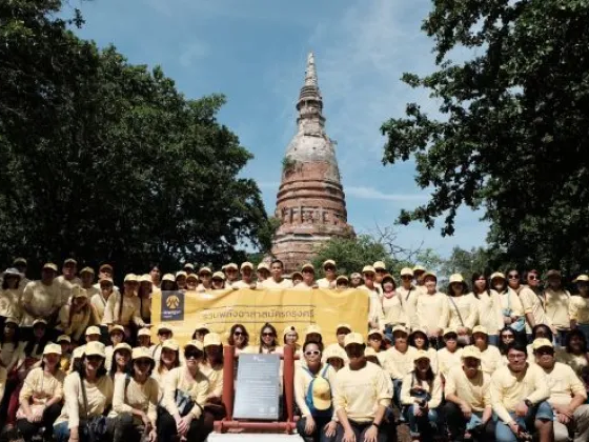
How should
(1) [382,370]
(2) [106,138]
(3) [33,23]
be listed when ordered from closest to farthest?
(1) [382,370]
(3) [33,23]
(2) [106,138]

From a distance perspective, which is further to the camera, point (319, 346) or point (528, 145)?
point (528, 145)

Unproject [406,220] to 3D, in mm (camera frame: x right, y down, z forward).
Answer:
(2554, -12, 13605)

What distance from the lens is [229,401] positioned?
6.98m

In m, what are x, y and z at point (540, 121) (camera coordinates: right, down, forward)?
(4.75, -1.92, 11.61)

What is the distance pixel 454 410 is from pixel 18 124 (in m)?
10.1

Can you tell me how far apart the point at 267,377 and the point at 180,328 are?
2784 millimetres

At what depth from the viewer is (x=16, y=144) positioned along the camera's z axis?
13.1 m

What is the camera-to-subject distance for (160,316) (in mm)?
9397

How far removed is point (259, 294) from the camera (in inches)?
367

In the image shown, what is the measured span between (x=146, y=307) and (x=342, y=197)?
32514 millimetres

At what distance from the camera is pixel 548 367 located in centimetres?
706

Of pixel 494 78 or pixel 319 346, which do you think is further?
pixel 494 78

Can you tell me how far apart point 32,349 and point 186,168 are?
1263 cm

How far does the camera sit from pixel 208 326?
9375 millimetres

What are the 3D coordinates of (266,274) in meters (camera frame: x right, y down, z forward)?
(-0.49, 0.94, 10.43)

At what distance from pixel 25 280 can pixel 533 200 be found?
33.4ft

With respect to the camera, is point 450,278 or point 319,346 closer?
point 319,346

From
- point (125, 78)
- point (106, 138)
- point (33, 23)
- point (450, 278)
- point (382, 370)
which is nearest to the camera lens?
point (382, 370)

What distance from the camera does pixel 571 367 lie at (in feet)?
24.5

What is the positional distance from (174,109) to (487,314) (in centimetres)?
1729

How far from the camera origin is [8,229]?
61.6 feet

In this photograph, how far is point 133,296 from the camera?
9305mm
